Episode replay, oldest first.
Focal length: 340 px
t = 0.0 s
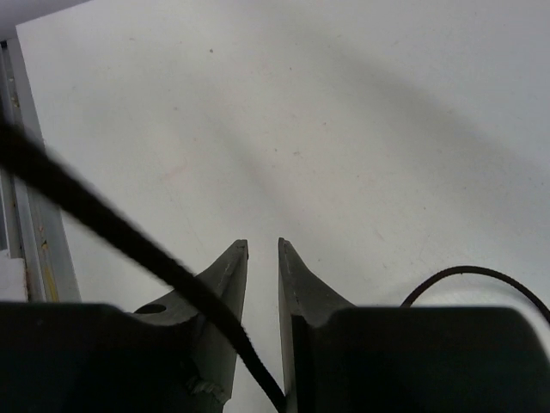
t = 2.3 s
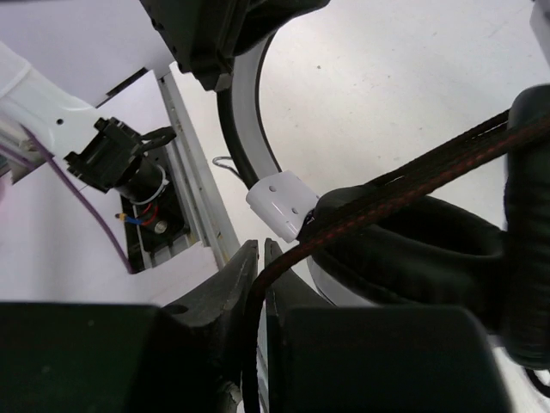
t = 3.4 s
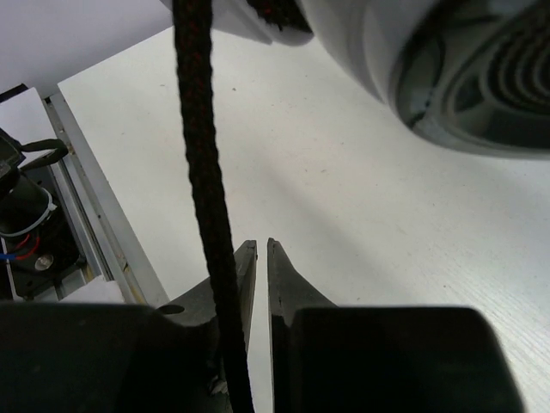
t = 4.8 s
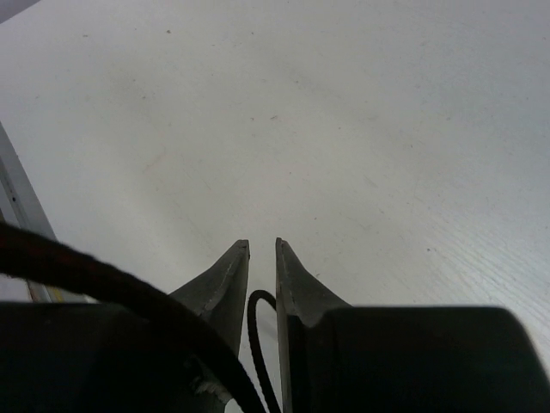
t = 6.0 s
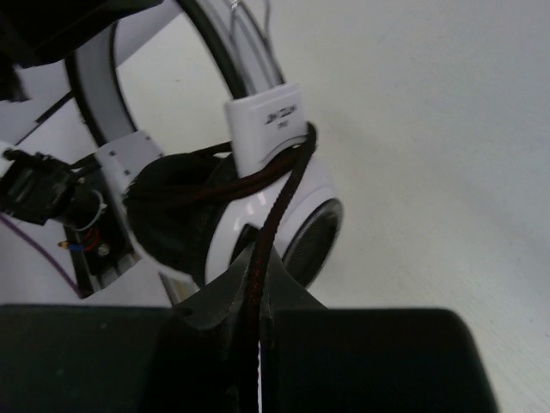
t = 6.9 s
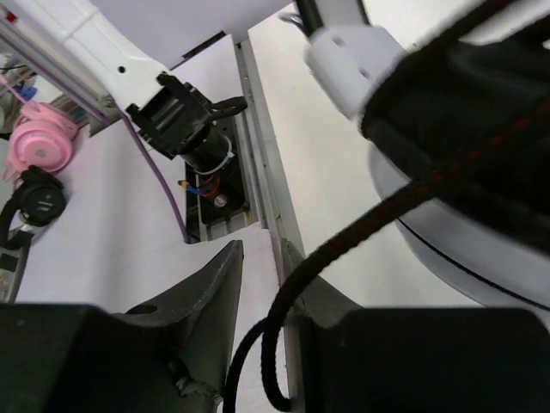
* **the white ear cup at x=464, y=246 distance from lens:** 8.2 cm.
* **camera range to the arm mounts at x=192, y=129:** 38.5 cm.
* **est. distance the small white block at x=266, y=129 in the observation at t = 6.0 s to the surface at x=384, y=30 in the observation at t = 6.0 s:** 38.8 cm.
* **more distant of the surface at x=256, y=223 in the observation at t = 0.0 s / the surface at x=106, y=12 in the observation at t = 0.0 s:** The surface at x=106, y=12 in the observation at t = 0.0 s.
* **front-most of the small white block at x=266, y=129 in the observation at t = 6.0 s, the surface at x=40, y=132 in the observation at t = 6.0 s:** The small white block at x=266, y=129 in the observation at t = 6.0 s.
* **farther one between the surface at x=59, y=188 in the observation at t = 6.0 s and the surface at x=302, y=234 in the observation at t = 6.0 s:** The surface at x=59, y=188 in the observation at t = 6.0 s.
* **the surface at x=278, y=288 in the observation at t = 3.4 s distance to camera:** 9.0 cm.
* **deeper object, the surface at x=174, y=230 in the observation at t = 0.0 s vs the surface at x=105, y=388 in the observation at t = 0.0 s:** The surface at x=174, y=230 in the observation at t = 0.0 s.
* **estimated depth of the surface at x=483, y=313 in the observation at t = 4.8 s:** 3.3 cm.
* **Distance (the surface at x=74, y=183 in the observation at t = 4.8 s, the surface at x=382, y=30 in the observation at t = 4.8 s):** 32.0 cm.
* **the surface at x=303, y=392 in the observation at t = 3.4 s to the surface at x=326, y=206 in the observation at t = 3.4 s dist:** 31.7 cm.
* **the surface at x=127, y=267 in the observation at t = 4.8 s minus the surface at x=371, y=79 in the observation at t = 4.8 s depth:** -4.1 cm.
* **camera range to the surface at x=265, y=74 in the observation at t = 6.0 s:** 15.3 cm.
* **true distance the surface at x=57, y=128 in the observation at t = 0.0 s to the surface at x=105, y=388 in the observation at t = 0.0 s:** 39.8 cm.
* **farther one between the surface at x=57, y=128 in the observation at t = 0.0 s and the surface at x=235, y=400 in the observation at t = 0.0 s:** The surface at x=57, y=128 in the observation at t = 0.0 s.
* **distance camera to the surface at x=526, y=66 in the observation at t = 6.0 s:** 35.9 cm.
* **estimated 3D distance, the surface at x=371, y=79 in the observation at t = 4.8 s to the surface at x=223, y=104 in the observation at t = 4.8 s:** 13.5 cm.
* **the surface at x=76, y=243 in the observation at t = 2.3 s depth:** 52.5 cm.
